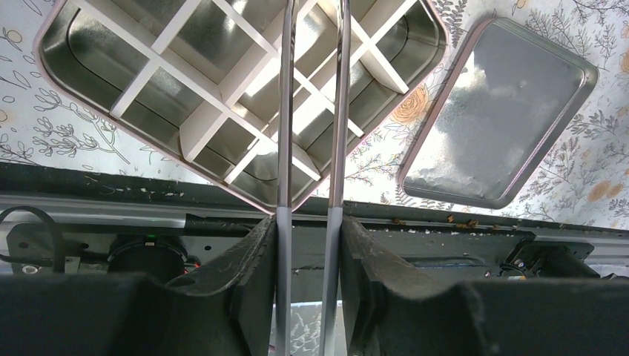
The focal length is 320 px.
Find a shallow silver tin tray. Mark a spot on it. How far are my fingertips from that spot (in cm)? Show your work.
Where the fingertips would meet: pixel (311, 221), depth ≈ 14.9 cm
Shallow silver tin tray: pixel (521, 84), depth ≈ 32.8 cm
Ahead = object depth - fingertip depth = 32.8 - 14.9 = 17.9 cm
Right of the fingertips ≈ 21.5 cm
Down from the fingertips ≈ -11.9 cm
Distance = sqrt(ahead^2 + right^2 + down^2) = sqrt(17.9^2 + 21.5^2 + (-11.9)^2) = 30.4 cm
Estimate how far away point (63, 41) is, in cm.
19.1
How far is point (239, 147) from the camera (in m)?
0.264
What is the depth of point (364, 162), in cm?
32.3
